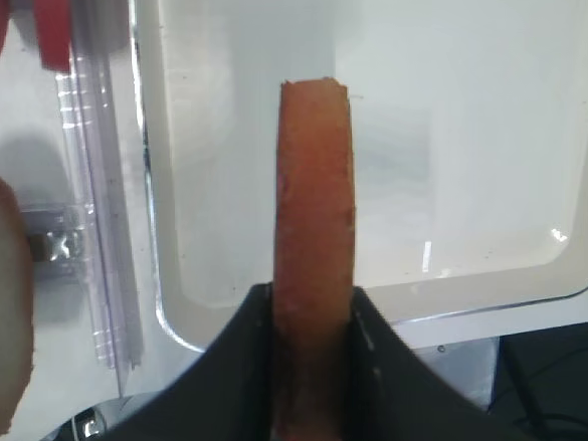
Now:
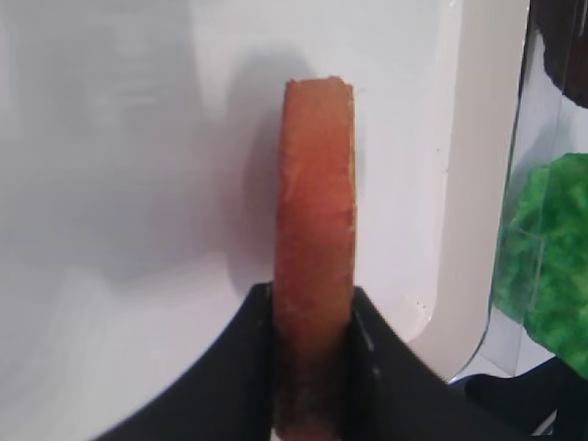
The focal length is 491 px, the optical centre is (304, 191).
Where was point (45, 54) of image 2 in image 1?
[332, 0]
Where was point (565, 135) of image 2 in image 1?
out of view
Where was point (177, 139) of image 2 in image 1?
[392, 60]
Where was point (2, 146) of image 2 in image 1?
[302, 50]
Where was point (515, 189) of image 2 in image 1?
out of view
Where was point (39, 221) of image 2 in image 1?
hidden
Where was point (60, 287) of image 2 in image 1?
hidden
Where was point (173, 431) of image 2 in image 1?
on the gripper
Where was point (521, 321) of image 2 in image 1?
out of view
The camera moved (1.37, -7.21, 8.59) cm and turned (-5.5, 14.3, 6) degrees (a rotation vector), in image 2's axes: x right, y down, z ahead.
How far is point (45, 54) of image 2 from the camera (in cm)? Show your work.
Same point in image 1: (332, 0)
Lens distortion: small
Corrected for the turn = (332, 0) rotated by (5.5, -14.3, -6) degrees = (182, -57)
Disparity in x = 182 - 45 = 137 px
Pixels from centre = 182 - 304 = -122 px
Depth = (focal length * move right - pixels from centre * move ahead) / disparity = (491 * 1.37 - (-122) * 8.59) / 137 = (672.67 - (-1047.98)) / 137 = 1720.65 / 137 = 12.6 cm
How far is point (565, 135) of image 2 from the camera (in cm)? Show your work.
Same point in image 1: out of view, so can't triangulate
Depth ~ 25.8 cm
